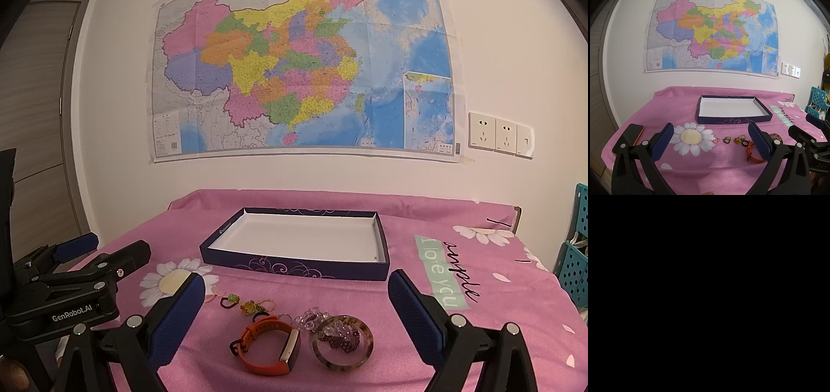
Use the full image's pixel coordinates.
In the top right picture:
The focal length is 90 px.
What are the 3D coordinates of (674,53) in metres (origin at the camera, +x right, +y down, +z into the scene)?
(-0.219, -0.264, 0.485)

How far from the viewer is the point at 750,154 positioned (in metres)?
0.18

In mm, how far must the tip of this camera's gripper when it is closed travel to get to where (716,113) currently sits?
248

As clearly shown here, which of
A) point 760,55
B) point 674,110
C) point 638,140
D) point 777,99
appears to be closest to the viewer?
point 638,140

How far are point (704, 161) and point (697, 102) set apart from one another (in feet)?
1.03

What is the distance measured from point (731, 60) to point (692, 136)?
1.469ft

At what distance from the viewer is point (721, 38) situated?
0.45m

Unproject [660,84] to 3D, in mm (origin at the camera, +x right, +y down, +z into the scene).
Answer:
(-339, -80, 560)

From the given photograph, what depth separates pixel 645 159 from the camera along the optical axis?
42 mm

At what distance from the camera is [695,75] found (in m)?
0.54

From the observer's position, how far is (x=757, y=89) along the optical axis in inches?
22.03

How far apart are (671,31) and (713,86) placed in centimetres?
45.2

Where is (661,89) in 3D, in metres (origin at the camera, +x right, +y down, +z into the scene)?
(-0.337, -0.053, 0.571)

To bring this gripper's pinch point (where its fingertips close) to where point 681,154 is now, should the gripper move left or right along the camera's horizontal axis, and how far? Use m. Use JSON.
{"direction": "left", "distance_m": 0.073}

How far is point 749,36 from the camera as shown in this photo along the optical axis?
433 millimetres

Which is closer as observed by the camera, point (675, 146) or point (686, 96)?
point (675, 146)

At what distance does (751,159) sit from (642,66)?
779mm

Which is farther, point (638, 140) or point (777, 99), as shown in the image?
point (777, 99)

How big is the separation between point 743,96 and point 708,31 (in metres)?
0.42

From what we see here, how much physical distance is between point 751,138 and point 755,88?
536mm

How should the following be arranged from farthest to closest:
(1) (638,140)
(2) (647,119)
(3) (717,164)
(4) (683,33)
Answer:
(4) (683,33) > (2) (647,119) > (1) (638,140) > (3) (717,164)

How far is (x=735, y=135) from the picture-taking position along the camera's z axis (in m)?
0.26

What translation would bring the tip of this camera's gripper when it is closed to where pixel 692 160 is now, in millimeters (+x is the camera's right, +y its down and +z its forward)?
(-43, 115, 43)

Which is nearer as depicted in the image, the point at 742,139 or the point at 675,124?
the point at 742,139

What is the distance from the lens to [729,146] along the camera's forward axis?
219mm

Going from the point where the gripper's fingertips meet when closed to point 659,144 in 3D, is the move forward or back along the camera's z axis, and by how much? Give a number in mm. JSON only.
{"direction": "back", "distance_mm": 62}

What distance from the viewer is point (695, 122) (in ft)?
1.03
